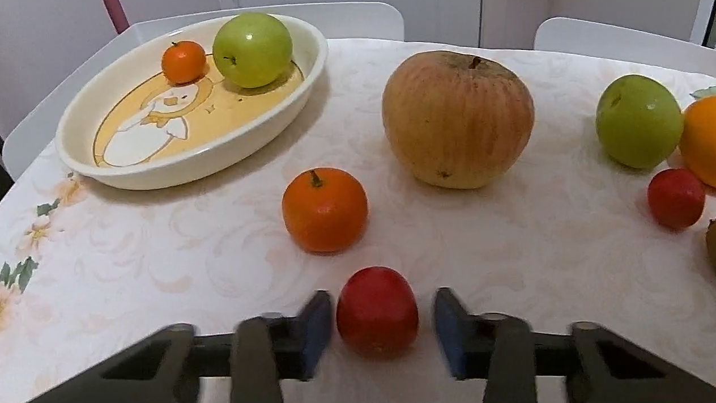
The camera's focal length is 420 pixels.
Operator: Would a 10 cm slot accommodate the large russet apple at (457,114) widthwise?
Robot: Yes.
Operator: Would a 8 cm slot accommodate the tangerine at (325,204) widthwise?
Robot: Yes.
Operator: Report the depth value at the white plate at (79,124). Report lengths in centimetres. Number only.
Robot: 24
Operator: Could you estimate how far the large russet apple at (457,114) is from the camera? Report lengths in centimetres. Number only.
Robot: 17
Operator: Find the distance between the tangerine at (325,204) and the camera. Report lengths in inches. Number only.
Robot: 7
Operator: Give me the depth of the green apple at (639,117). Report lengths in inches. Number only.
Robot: 8
